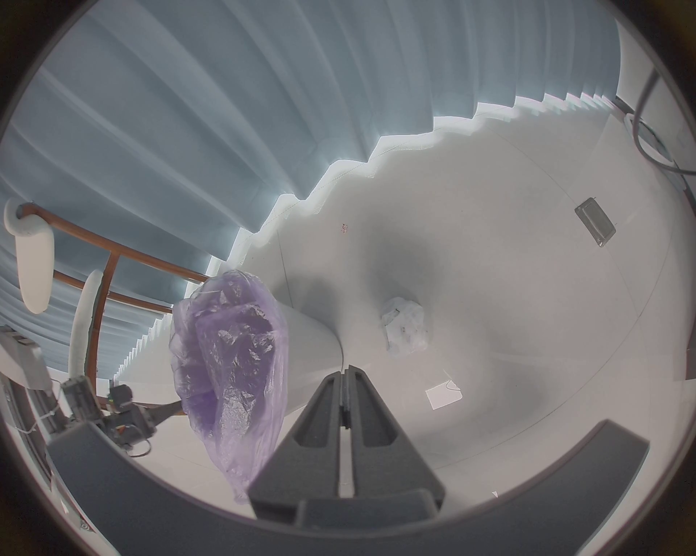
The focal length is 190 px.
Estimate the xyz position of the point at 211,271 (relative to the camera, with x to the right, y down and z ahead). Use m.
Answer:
(-0.627, -0.031, 0.746)

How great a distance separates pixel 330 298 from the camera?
0.47m

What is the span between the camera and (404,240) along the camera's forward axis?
442 mm

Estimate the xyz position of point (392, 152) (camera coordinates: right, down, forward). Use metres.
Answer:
(0.154, -0.434, 0.567)

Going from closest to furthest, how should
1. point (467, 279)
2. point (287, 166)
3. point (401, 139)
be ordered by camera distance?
1. point (467, 279)
2. point (287, 166)
3. point (401, 139)

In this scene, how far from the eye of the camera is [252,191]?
0.55 m

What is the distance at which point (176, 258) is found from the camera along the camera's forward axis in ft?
1.94

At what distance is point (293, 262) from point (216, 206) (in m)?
0.30

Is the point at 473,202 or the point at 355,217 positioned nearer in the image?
the point at 473,202

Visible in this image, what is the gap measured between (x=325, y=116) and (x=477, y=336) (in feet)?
2.15

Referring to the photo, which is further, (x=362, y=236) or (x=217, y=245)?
(x=217, y=245)

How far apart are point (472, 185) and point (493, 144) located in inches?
8.51

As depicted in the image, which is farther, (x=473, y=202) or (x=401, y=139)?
(x=401, y=139)

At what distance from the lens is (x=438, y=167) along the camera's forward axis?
471mm

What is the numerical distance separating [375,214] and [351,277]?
0.19m

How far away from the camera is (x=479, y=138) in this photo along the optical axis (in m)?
0.45

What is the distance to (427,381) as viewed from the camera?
319mm

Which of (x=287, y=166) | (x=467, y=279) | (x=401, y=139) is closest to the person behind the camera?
(x=467, y=279)

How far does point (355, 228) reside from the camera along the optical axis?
0.51m

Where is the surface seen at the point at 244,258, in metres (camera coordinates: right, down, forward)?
(-0.409, -0.079, 0.687)

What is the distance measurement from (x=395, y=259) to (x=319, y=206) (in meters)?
0.34

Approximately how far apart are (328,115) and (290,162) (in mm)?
170

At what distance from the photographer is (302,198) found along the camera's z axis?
1.899 ft
